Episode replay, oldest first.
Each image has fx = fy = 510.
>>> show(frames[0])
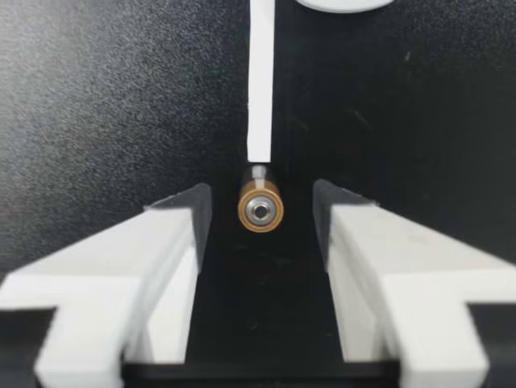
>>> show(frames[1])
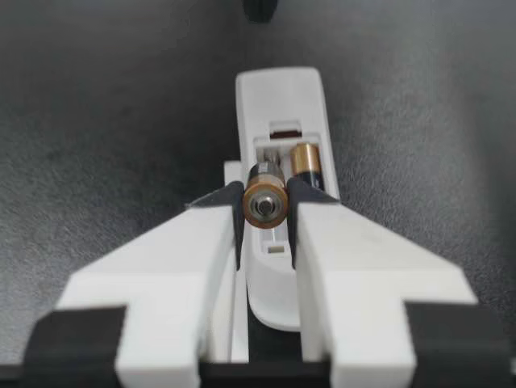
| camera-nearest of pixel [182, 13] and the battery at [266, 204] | The battery at [266, 204] |
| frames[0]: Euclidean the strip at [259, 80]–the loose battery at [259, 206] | 5.9 centimeters |
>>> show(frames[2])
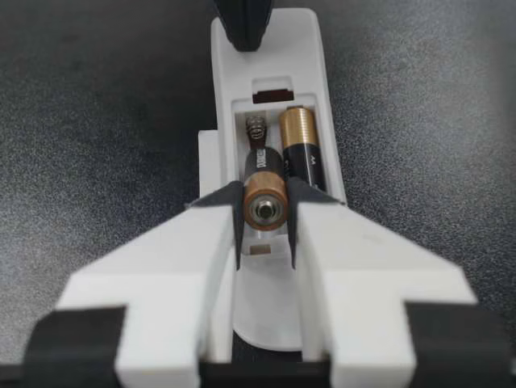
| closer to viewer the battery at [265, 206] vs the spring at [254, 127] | The battery |
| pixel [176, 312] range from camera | 6.2 centimeters |
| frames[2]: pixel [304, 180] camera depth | 18.3 centimeters |
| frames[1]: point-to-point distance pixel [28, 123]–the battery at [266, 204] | 22.0 centimeters |
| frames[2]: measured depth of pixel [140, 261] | 7.3 centimeters |
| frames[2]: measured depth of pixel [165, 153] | 21.7 centimeters |
